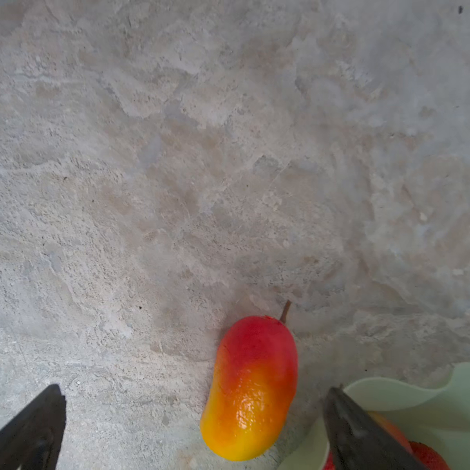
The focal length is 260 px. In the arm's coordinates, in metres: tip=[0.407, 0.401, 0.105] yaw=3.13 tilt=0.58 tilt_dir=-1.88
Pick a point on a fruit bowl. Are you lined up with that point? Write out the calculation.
Fruit bowl: pixel (468, 418)
Going straight down, the gripper lands at: (180, 333)
Gap right in the image ≈ 0.182 m
Gap up in the image ≈ -0.046 m
Image right, in the arm's axes = (cos(yaw), sin(yaw)) = (cos(3.13), sin(3.13)) = (-1.000, 0.012)
Image up, in the arm's axes = (-sin(yaw), cos(yaw)) = (-0.012, -1.000)
Move = gap right · image right + gap up · image up = 0.182 · (-1.000, 0.012) + (-0.046) · (-0.012, -1.000) = (-0.181, 0.048) m
Target = tip + move = (0.407, 0.401) + (-0.181, 0.048) = (0.226, 0.449) m
Length of the move = √((-0.181)² + 0.048²) = 0.187 m
Lined up (within 0.02 m)? 0.187 ≥ 0.02, so no
